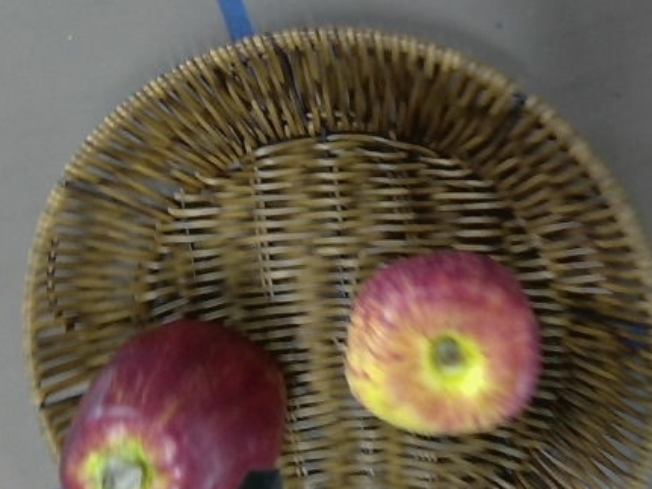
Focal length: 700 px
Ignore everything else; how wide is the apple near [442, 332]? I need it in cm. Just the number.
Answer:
6.1
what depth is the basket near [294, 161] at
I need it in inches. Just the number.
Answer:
10.2
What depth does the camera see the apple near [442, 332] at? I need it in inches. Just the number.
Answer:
8.4
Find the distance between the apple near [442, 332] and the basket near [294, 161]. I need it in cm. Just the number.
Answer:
9.1
